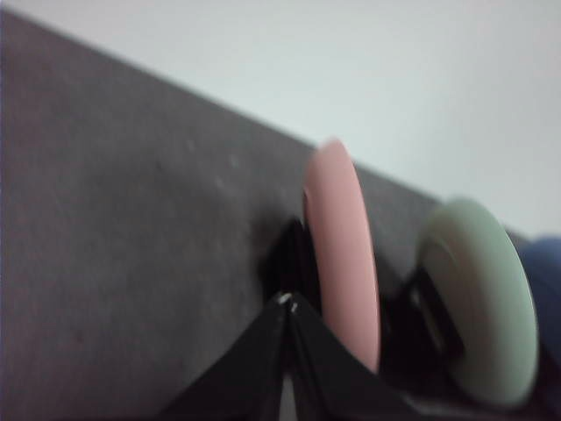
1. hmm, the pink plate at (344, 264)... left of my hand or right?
right
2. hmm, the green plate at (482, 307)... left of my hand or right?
right
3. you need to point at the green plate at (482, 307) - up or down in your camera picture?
down
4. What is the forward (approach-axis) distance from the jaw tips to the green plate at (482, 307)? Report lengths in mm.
165 millimeters
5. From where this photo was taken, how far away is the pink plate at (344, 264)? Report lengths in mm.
252 millimeters
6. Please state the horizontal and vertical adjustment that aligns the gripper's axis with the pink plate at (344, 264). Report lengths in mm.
right: 35 millimeters, down: 49 millimeters
